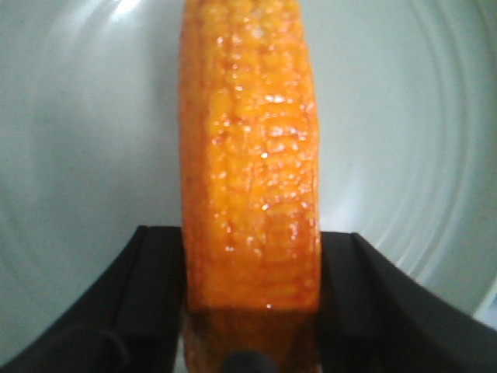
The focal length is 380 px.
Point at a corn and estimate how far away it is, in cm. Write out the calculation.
Location: (249, 139)
Edges: (181, 187), (316, 184)
Apparent span = sqrt((316 - 181)^2 + (187 - 184)^2) = 135 px
Actual span: about 3.4 cm
Distance from the camera = focal length * actual span / apparent span = 380 * 3.4 / 135 = 9.6 cm
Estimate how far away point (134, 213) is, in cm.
13.0
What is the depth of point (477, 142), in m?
0.143
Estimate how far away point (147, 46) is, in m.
0.129
